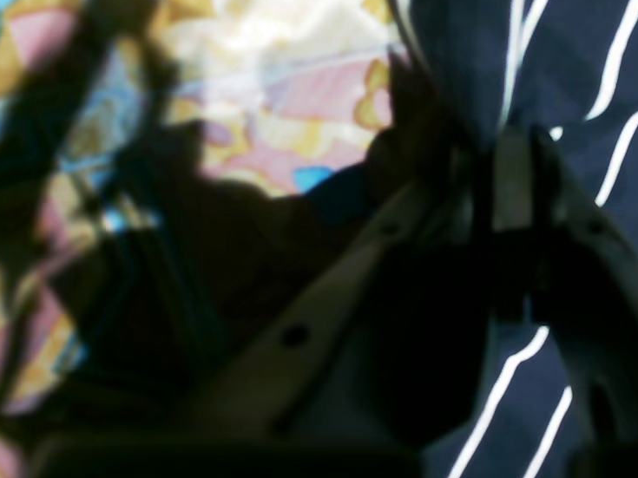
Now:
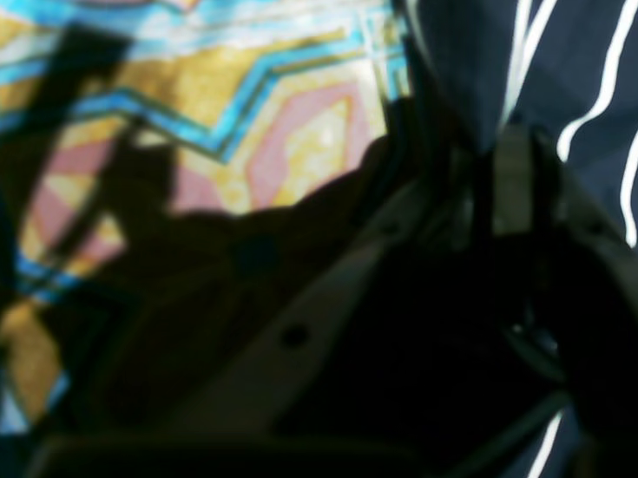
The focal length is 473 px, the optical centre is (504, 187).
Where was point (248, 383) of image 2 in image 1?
on the gripper
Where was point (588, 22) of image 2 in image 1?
moved
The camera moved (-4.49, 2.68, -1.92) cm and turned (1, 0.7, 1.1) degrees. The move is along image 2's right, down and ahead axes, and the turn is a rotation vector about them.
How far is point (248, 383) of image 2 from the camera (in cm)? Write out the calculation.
Match in image 1: it moves with the camera, so can't triangulate
Depth by eye ≈ 5.8 cm
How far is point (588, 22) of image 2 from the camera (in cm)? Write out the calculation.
Match in image 1: it moved, so can't triangulate
Depth by eye ≈ 12.5 cm
